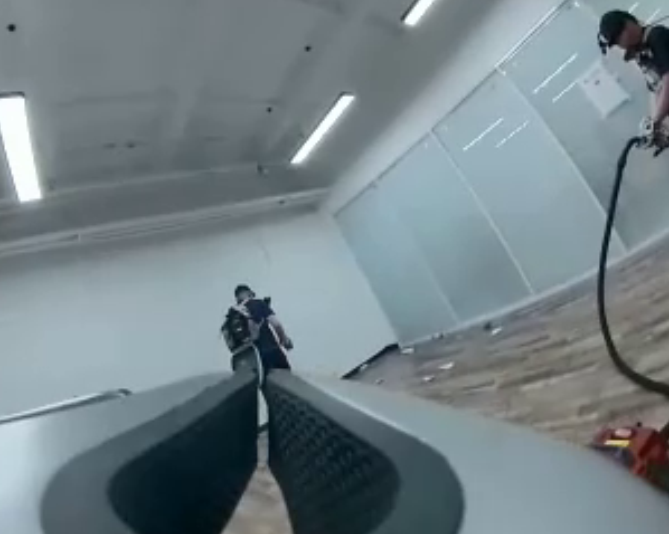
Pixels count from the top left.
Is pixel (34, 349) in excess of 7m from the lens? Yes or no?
No

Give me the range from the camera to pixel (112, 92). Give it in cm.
274.5cm

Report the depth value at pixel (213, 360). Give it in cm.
412.5cm

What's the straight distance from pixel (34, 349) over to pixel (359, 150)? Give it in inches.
207.0in

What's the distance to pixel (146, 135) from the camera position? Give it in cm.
362.1cm

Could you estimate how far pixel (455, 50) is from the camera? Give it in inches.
146.8in

